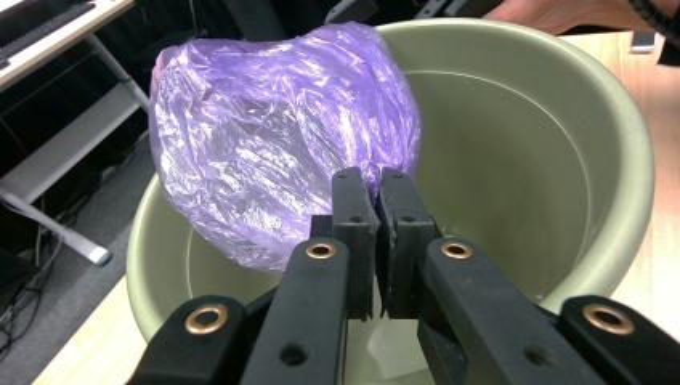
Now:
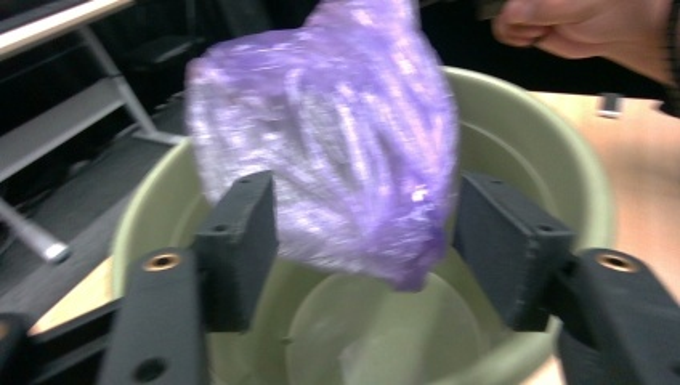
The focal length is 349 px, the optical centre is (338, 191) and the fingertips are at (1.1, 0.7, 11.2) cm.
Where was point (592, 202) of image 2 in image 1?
[628, 145]
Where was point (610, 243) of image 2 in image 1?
[649, 188]
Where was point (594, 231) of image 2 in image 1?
[631, 177]
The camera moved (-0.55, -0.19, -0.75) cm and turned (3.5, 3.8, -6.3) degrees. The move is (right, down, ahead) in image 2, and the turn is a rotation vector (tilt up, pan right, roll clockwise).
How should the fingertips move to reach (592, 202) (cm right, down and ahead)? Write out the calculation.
Match in image 1: (628, 145)
Lens distortion: small
Corrected for the turn = (628, 145) rotated by (-3.5, -3.8, 6.3) degrees = (592, 197)
Disparity in y = 197 - 202 = -5 px, too small to triangulate
Depth ≈ 12.6 cm
Right of the camera = (x - centre x) * depth / focal length = (592 - 338) * 12.6 / 349 = 9.2 cm
Down from the camera = (y - centre y) * depth / focal length = (202 - 191) * 12.6 / 349 = 0.4 cm
Offset = (right, down, depth) - fingertips = (9.2, 0.4, 12.6) - (1.1, 0.7, 11.2) = (8.1, -0.3, 1.4) cm
Is that point where the fingertips would close? no
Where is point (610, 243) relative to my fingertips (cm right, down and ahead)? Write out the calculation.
Match in image 1: (649, 188)
Lens distortion: small
Corrected for the turn = (649, 188) rotated by (-3.5, -3.8, 6.3) degrees = (608, 240)
Disparity in y = 240 - 243 = -3 px, too small to triangulate
Depth ≈ 10.6 cm
Right of the camera = (x - centre x) * depth / focal length = (610 - 338) * 10.6 / 349 = 8.3 cm
Down from the camera = (y - centre y) * depth / focal length = (243 - 191) * 10.6 / 349 = 1.6 cm
Offset = (right, down, depth) - fingertips = (8.3, 1.6, 10.6) - (1.1, 0.7, 11.2) = (7.2, 0.9, -0.6) cm
Is that point where the fingertips would close? no
